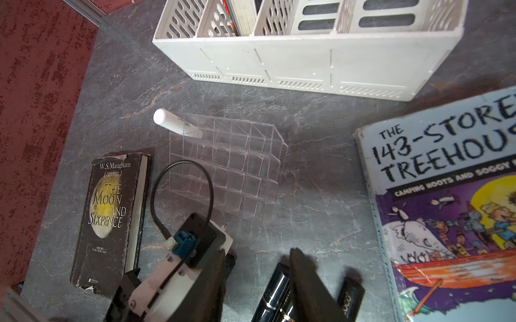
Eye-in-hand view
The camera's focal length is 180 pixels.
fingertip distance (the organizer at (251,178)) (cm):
15.9
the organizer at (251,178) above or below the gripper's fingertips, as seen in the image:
above
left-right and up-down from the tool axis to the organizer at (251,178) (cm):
left 0.7 and down 4.9
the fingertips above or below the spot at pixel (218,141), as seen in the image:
below
